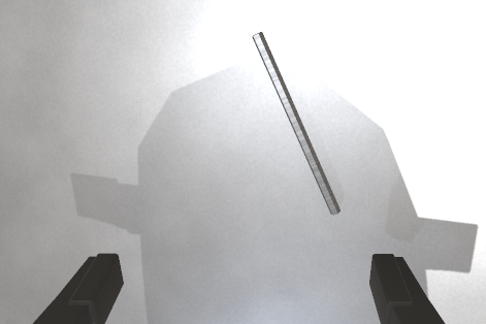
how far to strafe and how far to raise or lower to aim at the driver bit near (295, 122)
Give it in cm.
right: 1.5 centimetres / up: 4.4 centimetres
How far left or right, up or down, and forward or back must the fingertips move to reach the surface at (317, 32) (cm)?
right: 2.1 centimetres / up: 6.9 centimetres / forward: 1.8 centimetres
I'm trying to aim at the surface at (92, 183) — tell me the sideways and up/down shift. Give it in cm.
left: 5.8 centimetres / up: 1.3 centimetres
